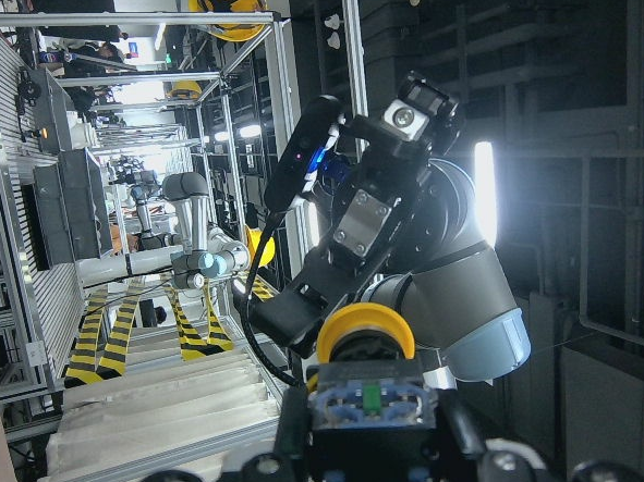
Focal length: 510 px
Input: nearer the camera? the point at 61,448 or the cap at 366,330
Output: The cap at 366,330
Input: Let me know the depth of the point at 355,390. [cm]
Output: 15 cm
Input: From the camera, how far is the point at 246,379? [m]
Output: 3.11 m
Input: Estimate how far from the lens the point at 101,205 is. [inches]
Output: 77 in
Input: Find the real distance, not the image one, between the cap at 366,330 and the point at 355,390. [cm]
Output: 5 cm
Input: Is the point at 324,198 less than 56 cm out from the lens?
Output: Yes
